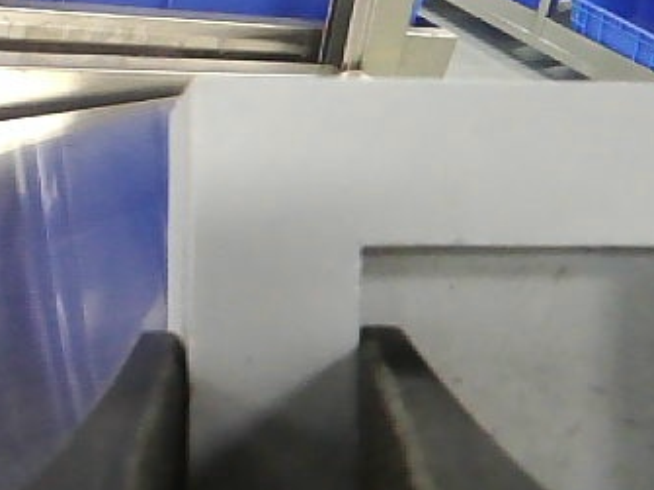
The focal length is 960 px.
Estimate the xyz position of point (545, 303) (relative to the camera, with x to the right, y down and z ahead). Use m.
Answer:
(0.028, 0.007, 0.128)

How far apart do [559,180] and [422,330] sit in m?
0.026

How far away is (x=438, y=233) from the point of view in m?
0.116

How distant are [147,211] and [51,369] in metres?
0.158

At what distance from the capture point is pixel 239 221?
0.370 feet

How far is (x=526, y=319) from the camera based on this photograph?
0.417 ft

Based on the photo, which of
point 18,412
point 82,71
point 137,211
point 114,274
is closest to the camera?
point 18,412

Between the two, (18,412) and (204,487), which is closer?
(204,487)

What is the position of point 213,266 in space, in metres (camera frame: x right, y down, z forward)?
(-0.013, 0.003, 0.113)

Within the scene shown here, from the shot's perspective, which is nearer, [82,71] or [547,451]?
[547,451]

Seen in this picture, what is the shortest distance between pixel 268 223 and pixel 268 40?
749 millimetres

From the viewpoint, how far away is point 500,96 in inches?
4.61

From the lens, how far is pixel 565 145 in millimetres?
119

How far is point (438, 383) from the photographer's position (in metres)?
0.105

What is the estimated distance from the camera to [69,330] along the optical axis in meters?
0.488

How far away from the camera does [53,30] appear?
713 mm

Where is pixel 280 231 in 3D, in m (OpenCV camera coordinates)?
(-0.005, -0.002, 0.113)

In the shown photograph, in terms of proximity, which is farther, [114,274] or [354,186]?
[114,274]

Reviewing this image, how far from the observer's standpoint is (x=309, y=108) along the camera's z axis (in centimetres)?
11.3

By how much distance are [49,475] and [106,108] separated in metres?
0.649

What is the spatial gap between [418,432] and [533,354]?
3.8 centimetres

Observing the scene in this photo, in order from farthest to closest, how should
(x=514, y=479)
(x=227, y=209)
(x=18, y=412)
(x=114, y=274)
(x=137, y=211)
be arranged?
(x=137, y=211)
(x=114, y=274)
(x=18, y=412)
(x=227, y=209)
(x=514, y=479)
